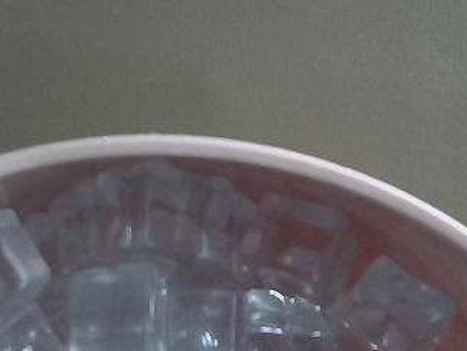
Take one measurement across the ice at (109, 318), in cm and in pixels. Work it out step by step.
Actual size ≈ 2.3 cm
Opposite edges: (69, 317), (165, 321)
Apparent size = √((165 - 69)² + (321 - 317)²) = 96 px
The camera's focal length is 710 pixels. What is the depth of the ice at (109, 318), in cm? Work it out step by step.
Distance = focal length × actual size / apparent size = 710 × 2.3 / 96 = 17.0 cm
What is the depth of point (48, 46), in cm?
21.9
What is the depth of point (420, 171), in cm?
22.6
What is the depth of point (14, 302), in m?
0.168
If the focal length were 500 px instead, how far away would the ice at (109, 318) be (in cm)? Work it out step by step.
Distance = focal length × actual size / apparent size = 500 × 2.3 / 96 = 12.0 cm
